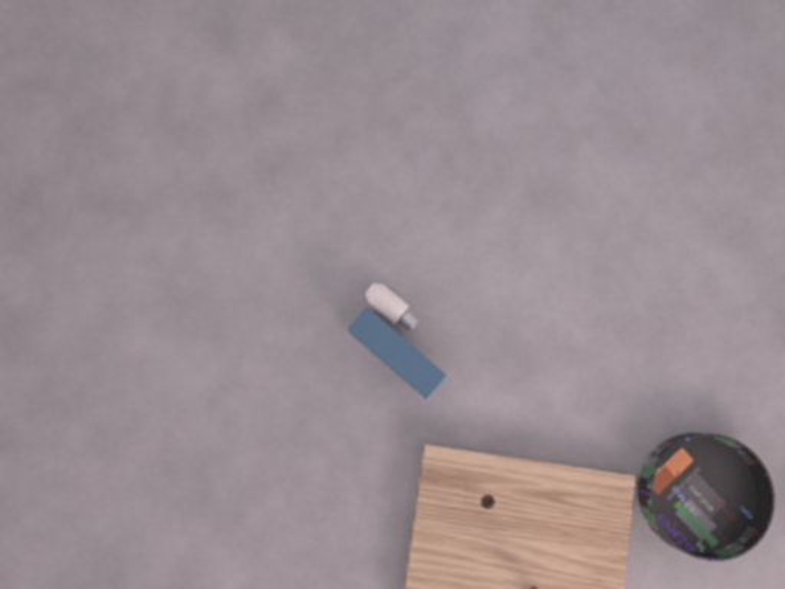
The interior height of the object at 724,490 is 30 mm.
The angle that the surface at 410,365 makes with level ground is 0 deg.
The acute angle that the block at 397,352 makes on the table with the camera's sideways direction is 41 deg.
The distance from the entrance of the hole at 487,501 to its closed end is 18 mm.
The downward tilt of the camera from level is 82 deg.
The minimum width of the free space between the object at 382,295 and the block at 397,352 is 6 mm.
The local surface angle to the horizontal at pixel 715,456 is 0 deg.
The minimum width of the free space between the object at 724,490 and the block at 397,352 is 180 mm.
